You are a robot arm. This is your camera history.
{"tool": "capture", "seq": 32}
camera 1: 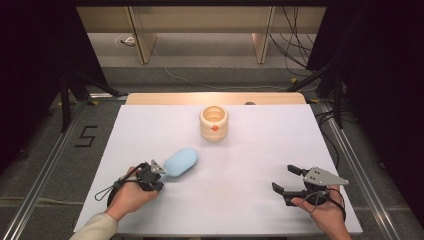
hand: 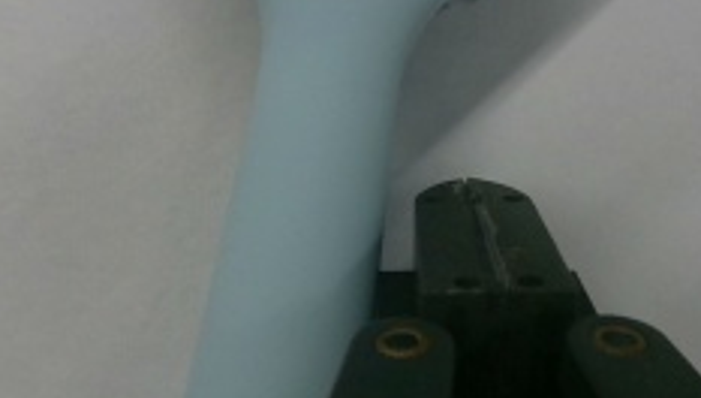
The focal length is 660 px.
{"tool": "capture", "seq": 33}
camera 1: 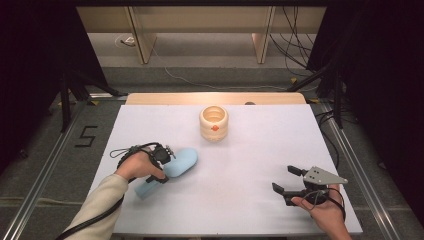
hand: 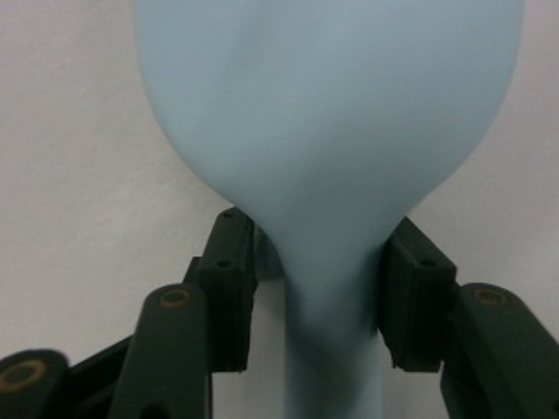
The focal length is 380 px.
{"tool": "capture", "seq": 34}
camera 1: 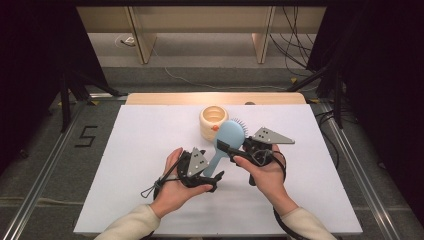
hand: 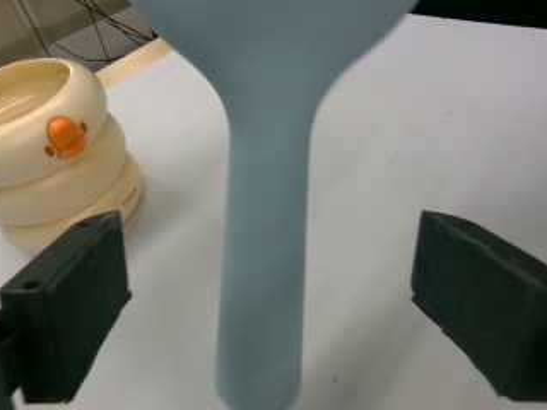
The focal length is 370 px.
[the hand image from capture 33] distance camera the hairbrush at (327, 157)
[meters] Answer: 0.066
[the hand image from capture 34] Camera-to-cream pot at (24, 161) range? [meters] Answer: 0.183
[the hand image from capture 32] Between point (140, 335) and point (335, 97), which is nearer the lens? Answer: point (335, 97)
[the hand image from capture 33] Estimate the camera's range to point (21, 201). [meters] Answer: 0.116
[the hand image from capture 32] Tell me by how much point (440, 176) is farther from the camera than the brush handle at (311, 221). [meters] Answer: 0.025
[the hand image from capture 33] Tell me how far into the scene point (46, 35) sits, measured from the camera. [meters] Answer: 0.108
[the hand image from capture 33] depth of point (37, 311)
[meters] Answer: 0.122
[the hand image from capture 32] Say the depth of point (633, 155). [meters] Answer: 0.115
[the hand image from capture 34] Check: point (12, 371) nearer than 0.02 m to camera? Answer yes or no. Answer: No
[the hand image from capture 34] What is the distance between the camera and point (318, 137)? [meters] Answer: 0.309
